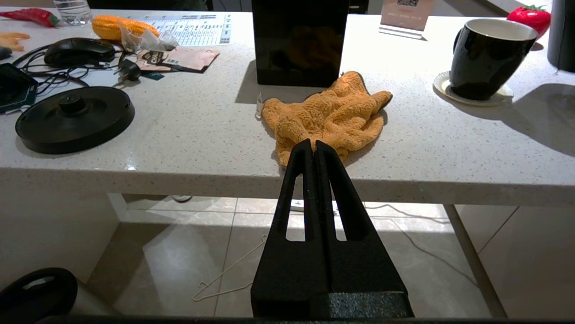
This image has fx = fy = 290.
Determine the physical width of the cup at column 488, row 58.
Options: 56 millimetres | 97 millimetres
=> 97 millimetres
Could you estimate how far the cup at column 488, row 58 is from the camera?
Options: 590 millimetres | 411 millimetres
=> 411 millimetres
